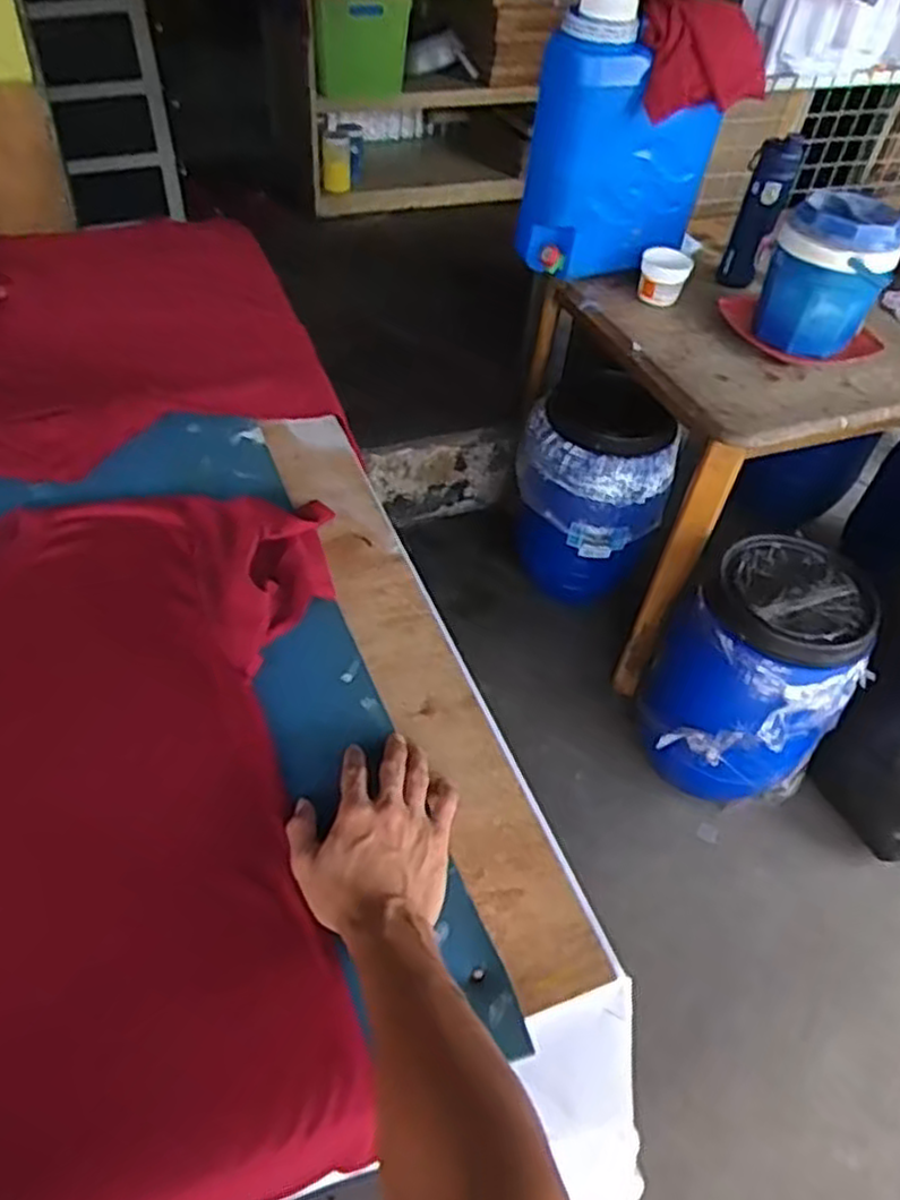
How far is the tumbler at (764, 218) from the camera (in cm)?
148.6
